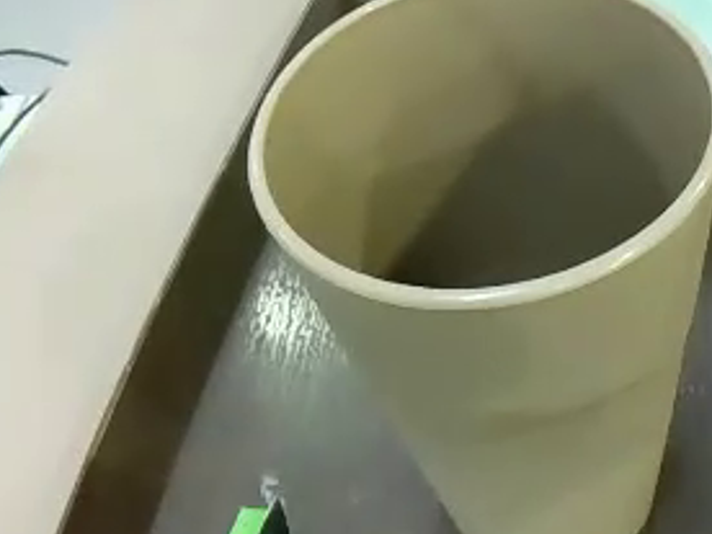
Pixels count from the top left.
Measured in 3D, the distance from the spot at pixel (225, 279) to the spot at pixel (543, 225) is 6.4 inches.
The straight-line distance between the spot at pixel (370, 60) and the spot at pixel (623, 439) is 3.9 inches.
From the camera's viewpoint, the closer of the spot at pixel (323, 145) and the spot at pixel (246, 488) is the spot at pixel (323, 145).
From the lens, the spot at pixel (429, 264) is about 9.4 inches away.
